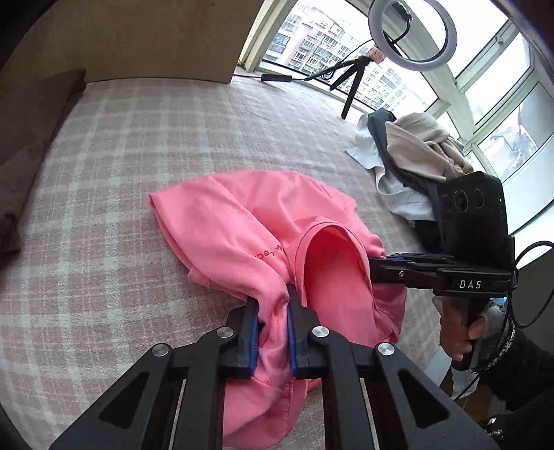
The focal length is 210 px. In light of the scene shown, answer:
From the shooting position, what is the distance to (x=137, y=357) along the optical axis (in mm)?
107

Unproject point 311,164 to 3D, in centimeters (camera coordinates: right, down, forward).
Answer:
(5.5, -10.2, 29.1)

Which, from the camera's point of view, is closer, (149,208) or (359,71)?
(149,208)

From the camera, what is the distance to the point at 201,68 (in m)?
0.271

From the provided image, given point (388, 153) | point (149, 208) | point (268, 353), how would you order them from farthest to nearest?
1. point (388, 153)
2. point (149, 208)
3. point (268, 353)

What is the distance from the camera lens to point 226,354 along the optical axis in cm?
6.9

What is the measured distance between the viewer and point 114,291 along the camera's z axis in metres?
0.119

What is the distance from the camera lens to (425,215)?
0.303m

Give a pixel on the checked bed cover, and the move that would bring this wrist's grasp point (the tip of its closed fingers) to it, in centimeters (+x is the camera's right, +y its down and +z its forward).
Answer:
(155, 131), offset (-13.6, -15.5, 6.6)

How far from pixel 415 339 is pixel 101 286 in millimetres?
380

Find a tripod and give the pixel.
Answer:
(409, 31)

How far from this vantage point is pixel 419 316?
261 mm

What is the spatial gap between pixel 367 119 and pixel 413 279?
0.425 metres

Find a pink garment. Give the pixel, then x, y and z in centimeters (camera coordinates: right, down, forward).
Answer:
[242, 228], at (-2.0, -0.4, 13.6)

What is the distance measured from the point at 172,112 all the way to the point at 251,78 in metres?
0.254

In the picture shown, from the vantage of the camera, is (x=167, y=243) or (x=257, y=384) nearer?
(x=257, y=384)

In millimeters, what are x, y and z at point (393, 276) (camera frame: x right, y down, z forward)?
(92, 32, 140)

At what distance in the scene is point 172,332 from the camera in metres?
0.127

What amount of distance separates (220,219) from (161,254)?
0.196 ft

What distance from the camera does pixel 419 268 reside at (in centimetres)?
12.9
